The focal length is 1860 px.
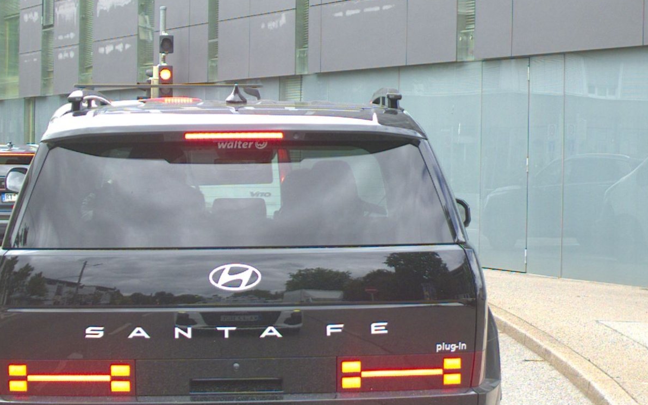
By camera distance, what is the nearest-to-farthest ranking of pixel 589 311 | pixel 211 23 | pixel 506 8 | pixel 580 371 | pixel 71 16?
1. pixel 580 371
2. pixel 589 311
3. pixel 506 8
4. pixel 211 23
5. pixel 71 16

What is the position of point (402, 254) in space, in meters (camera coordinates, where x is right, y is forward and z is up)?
(0.26, 6.08, -0.17)

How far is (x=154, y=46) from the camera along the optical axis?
123 feet

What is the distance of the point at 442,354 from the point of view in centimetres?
606

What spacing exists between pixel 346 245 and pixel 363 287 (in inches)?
5.8

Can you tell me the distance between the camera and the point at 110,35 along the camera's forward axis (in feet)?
131

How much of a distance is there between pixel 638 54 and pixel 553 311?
607 centimetres

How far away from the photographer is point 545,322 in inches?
604

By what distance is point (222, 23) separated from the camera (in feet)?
111

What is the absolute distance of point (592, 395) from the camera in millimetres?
11463

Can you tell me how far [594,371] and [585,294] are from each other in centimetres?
736

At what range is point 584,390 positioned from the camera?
38.7 ft

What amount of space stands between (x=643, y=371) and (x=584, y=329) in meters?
2.85

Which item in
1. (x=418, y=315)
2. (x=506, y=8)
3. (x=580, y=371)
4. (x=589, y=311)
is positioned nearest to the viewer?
(x=418, y=315)

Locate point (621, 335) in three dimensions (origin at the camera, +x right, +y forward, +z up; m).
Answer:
(2.31, 14.40, -1.03)

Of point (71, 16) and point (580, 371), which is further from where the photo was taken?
point (71, 16)

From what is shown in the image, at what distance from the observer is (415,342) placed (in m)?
6.19

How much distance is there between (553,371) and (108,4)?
29.4 meters

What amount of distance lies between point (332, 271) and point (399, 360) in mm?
378

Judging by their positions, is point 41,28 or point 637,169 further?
point 41,28

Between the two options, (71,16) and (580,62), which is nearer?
(580,62)

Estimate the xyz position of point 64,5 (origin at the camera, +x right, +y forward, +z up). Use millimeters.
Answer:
(-6094, 43966, 4617)

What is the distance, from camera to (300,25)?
30663mm
